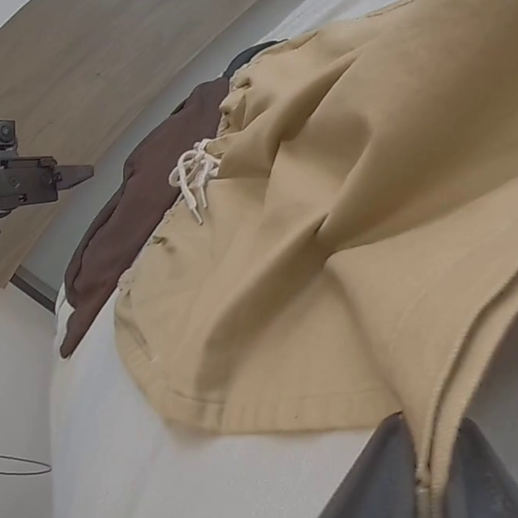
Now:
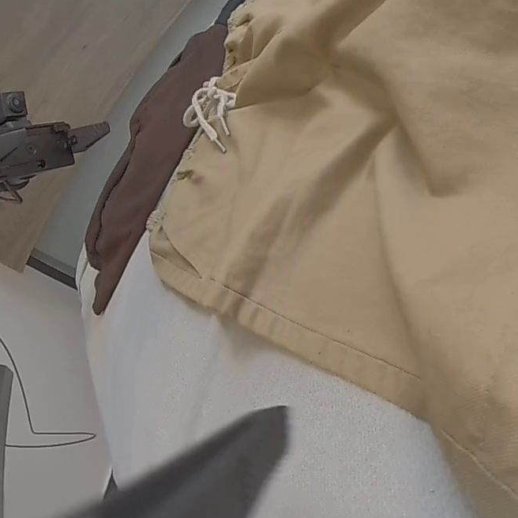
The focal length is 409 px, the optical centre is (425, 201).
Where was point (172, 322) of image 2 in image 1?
[123, 398]
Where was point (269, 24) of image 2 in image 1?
[263, 97]
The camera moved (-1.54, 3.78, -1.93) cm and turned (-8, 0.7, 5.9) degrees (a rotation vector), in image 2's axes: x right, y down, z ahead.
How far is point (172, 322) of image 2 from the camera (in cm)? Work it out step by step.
In image 1: (123, 398)
Lens distortion: too large to triangulate
Depth ≈ 26.5 cm
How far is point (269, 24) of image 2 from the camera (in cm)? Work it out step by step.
In image 1: (263, 97)
Lens distortion: too large to triangulate
Depth ≈ 33.1 cm
